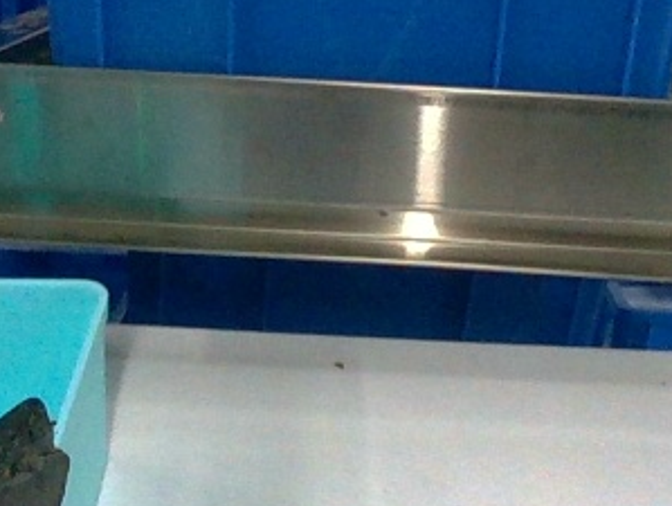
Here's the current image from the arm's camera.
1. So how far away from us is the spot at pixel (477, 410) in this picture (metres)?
I'd estimate 0.527 metres.
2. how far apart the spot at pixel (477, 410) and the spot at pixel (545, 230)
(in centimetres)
11.4 centimetres or so.
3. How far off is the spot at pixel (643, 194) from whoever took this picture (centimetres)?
Its depth is about 47.4 centimetres.
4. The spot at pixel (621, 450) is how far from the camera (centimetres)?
Estimated at 50.8 centimetres.
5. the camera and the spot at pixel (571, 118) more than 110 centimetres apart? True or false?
False
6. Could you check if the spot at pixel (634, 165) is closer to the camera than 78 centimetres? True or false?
True
